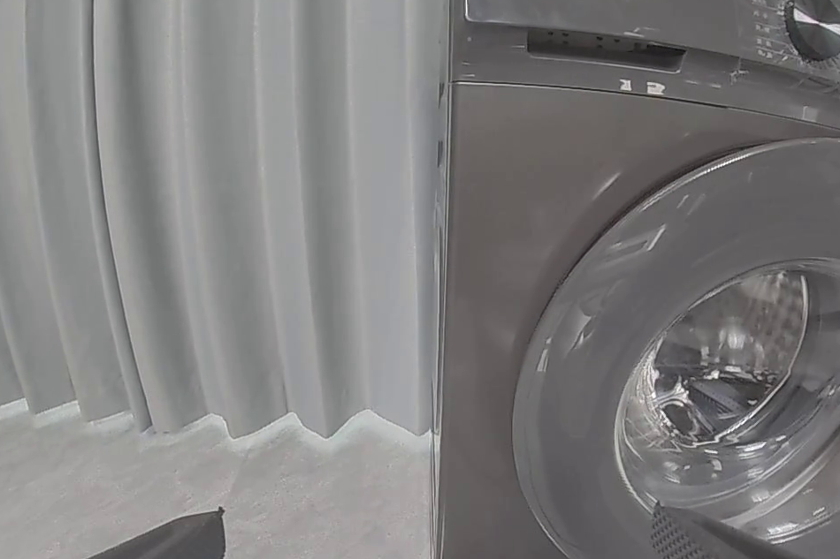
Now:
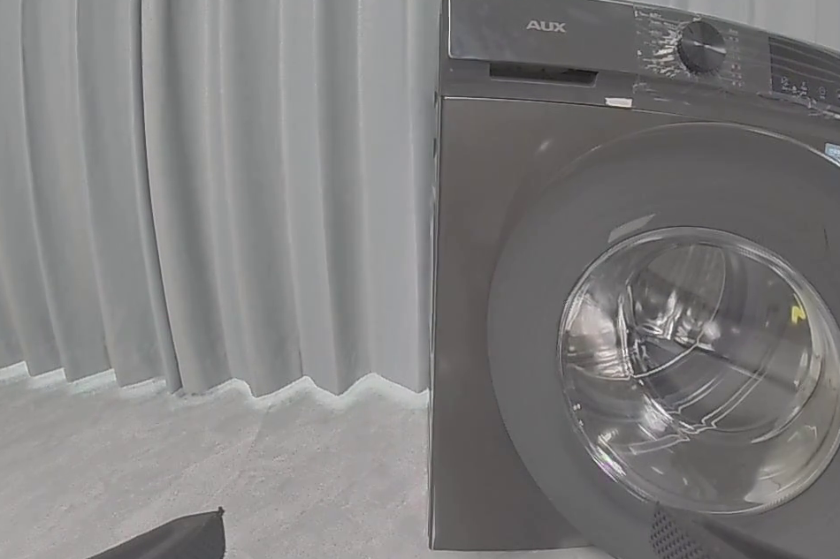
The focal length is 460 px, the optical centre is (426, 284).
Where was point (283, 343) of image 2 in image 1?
[264, 377]
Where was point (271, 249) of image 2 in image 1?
[247, 272]
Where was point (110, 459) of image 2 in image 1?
[69, 513]
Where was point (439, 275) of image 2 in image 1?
[449, 344]
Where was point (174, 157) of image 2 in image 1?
[132, 165]
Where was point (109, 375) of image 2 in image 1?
[74, 408]
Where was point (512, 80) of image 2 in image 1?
[561, 59]
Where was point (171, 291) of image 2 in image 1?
[134, 320]
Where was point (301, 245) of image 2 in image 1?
[280, 267]
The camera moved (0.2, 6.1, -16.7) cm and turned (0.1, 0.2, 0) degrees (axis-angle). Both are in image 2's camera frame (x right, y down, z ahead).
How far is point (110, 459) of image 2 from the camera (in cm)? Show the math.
Same point in image 1: (69, 513)
Lens distortion: too large to triangulate
Depth ≈ 87.9 cm
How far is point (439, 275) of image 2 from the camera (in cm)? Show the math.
Same point in image 1: (449, 344)
Lens distortion: small
Without the rotation = (449, 344) rotated by (-0.1, -0.2, 0) degrees = (447, 345)
Disparity in y = 345 − 275 = 70 px
Pixels from centre = 345 − 284 = 61 px
Depth = (focal length × move down − pixels from centre × move ahead) ÷ disparity = (460 × 6.1 − 61 × (-16.7)) ÷ 70 = (2806 − (-1018.7)) ÷ 70 = 3824.7 ÷ 70 = 54.6 cm
